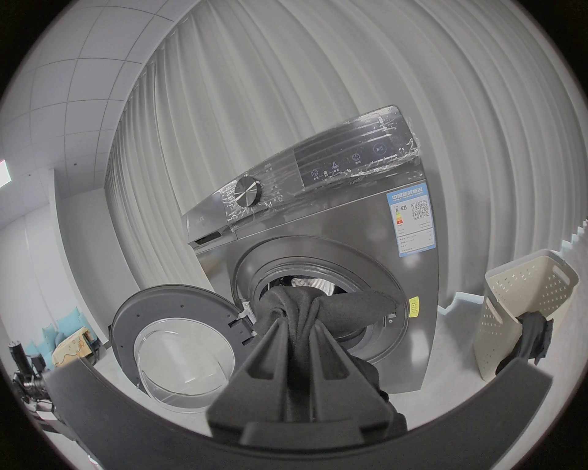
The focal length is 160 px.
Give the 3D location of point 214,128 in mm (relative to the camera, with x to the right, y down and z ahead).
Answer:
(-473, -630, 770)

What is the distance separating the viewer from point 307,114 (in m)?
0.596

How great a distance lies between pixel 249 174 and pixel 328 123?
1.726 feet

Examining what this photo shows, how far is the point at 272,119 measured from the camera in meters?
0.667

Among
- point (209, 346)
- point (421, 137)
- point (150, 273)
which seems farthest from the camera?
point (150, 273)

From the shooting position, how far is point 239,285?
0.423 m

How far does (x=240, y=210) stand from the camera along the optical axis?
1.039 feet

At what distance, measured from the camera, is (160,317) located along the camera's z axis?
1.005 feet

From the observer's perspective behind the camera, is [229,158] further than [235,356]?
Yes

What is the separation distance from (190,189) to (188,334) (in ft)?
2.987

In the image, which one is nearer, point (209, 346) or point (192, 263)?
point (209, 346)

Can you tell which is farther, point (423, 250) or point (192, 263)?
point (192, 263)

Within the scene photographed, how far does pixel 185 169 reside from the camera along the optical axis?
0.881 metres

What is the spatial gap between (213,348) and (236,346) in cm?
8.0

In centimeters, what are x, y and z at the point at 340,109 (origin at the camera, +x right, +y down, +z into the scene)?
(20.0, -54.6, 56.5)

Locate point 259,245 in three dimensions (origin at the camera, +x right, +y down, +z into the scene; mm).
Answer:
(-77, 24, 347)

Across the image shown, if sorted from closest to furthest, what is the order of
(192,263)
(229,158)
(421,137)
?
(421,137) → (229,158) → (192,263)

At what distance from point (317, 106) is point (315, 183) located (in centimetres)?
58.7

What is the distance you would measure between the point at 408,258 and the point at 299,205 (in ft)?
0.693

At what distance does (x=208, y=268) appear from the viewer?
0.442 m

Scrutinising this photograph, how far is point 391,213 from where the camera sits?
225 mm

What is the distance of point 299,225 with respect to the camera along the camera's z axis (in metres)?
0.287

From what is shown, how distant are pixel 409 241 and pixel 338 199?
0.138 meters
